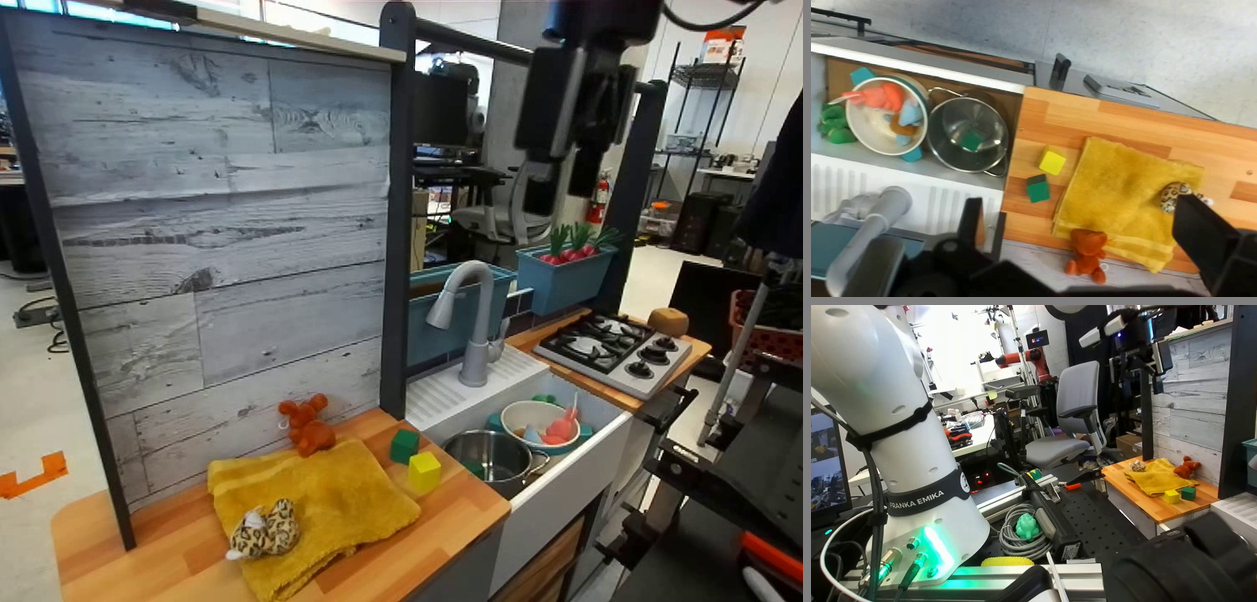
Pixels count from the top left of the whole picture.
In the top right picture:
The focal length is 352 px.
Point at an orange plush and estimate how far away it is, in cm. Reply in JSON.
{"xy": [1089, 244], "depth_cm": 52.0}
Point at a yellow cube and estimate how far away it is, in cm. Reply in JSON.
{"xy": [1053, 162], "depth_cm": 50.3}
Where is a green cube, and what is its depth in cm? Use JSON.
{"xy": [1038, 189], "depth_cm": 52.6}
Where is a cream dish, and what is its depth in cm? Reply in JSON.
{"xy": [870, 127], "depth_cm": 59.2}
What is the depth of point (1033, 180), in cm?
53.0
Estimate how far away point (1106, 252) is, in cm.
55.9
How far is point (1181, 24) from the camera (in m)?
1.01
